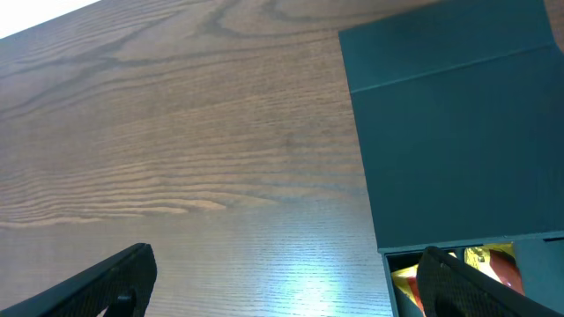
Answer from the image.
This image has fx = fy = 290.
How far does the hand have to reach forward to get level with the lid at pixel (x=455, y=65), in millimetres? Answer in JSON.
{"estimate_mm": 243}

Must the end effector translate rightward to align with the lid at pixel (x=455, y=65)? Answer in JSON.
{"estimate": true}

